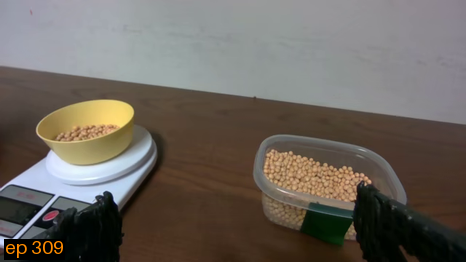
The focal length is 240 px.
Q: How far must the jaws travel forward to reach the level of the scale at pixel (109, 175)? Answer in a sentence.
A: Ignoring sideways offset, the scale at pixel (109, 175) is ahead of the fingertips along the gripper's axis by 175 millimeters.
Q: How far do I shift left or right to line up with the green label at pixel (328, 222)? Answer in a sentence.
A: Relative to the jaws, the side-to-side position of the green label at pixel (328, 222) is 102 millimeters to the right.
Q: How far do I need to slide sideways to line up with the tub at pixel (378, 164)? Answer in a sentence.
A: The off-center distance of the tub at pixel (378, 164) from the gripper centerline is 182 millimeters to the right.
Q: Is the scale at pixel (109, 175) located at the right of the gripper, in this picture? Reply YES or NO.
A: NO
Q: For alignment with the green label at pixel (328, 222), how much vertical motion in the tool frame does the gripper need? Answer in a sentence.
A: From the hand camera's perspective, the green label at pixel (328, 222) is offset from the gripper centerline by 120 millimeters down.
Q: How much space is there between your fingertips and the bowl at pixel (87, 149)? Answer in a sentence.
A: From the end effector fingertips to the bowl at pixel (87, 149) it is 253 millimeters.
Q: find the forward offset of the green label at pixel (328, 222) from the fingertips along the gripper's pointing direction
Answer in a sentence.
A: The approach depth from the fingertips to the green label at pixel (328, 222) is about 114 millimeters.
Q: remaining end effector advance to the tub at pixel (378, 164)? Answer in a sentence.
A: Moving straight along its axis, the tool tip reaches the level of the tub at pixel (378, 164) after 176 millimeters.
